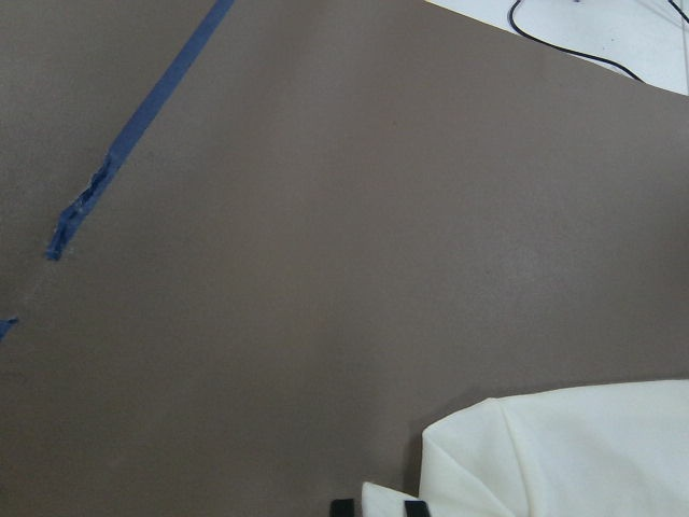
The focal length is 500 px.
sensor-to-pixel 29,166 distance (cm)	22.8
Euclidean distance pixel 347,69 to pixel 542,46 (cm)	14.3
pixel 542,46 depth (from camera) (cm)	33.9
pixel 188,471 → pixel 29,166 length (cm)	15.5
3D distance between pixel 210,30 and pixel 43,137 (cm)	11.2
